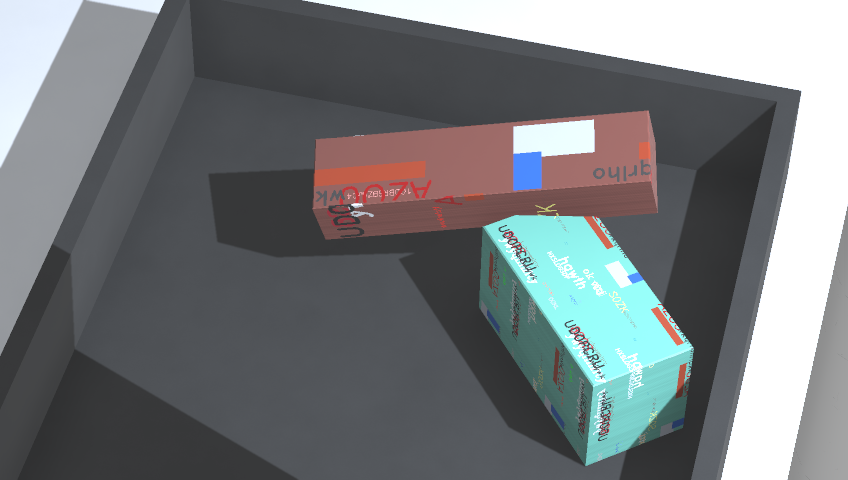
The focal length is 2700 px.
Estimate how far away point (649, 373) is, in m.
1.504
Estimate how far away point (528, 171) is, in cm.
155.4
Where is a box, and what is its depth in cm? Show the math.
Pixel: (485, 174)
Edges: (313, 188), (655, 161)
Span in pixels = √((655 - 313)² + (188 - 161)²) = 343 px
True span ≈ 20.0 cm
Depth = focal length × true span / span in pixels = 2700 × 20.0 / 343 = 157.4 cm
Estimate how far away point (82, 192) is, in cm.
158.1
